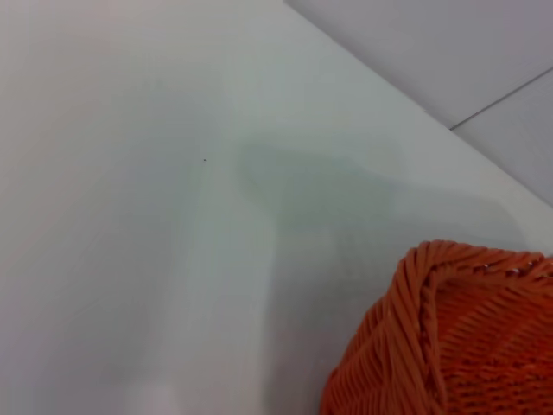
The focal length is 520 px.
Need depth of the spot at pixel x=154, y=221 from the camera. 22.7 centimeters
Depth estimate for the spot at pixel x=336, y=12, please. 37.6 centimeters
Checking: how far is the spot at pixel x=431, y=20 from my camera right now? 36.4 centimeters
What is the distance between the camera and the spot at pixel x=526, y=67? 37.2 centimeters
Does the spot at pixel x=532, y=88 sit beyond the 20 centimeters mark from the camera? yes
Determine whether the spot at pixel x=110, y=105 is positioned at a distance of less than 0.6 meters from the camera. yes
